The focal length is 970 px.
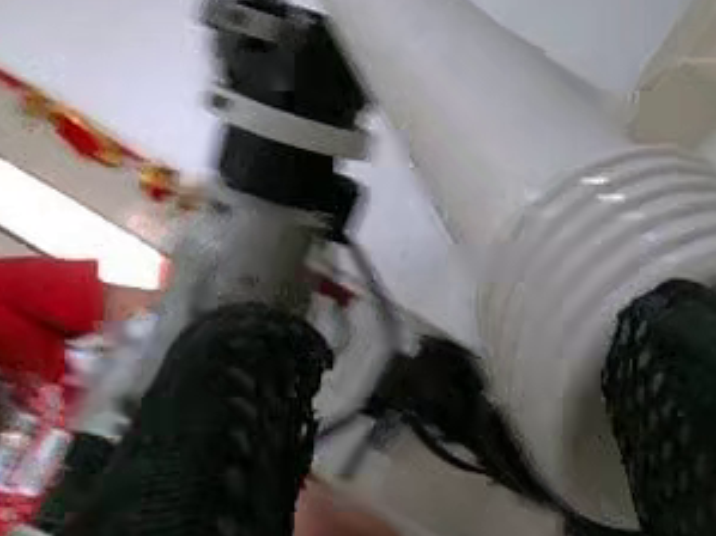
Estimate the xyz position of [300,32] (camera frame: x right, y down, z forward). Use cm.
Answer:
(-2.3, -9.4, 39.2)

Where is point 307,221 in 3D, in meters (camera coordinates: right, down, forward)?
(-0.021, -0.019, 0.407)

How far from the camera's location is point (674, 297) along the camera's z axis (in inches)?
3.72

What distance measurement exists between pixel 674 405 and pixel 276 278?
1.100 feet

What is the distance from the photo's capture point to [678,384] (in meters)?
0.08

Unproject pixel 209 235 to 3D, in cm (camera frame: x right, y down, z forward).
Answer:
(-6.2, -1.3, 40.7)

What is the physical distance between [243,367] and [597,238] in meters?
0.04

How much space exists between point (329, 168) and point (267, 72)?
0.05 meters

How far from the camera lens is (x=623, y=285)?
10.0 centimetres

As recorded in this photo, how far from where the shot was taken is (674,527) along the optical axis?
0.08m

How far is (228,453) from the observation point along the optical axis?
74mm

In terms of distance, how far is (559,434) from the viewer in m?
0.10

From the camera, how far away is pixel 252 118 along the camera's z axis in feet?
1.30

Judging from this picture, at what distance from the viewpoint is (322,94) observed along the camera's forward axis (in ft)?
1.30

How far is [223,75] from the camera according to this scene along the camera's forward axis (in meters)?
0.41
